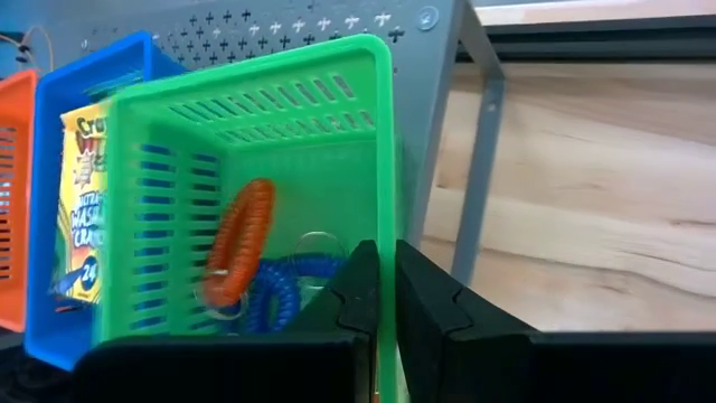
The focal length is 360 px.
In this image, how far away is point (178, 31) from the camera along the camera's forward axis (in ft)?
0.768

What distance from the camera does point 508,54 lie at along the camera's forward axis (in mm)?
253

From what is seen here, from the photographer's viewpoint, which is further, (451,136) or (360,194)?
(451,136)

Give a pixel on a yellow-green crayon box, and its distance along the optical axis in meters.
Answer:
[78,225], 0.183 meters

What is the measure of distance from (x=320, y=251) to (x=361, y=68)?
0.273 feet

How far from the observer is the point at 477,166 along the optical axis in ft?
0.889

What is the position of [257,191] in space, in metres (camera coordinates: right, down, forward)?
(-0.044, -0.003, 0.166)

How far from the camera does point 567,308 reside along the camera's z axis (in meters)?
0.238

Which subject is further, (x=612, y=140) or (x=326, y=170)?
(x=612, y=140)

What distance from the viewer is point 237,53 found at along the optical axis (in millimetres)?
204

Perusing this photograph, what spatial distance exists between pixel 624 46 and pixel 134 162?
0.901 feet

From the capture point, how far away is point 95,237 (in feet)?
0.577

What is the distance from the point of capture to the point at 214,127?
0.159 meters

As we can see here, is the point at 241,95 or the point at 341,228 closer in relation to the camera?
the point at 241,95

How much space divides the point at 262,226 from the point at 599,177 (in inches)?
8.30

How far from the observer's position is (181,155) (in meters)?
0.165

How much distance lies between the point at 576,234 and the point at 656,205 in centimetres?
4.5

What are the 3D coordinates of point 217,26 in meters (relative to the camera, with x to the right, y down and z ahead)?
(-0.082, -0.102, 0.215)
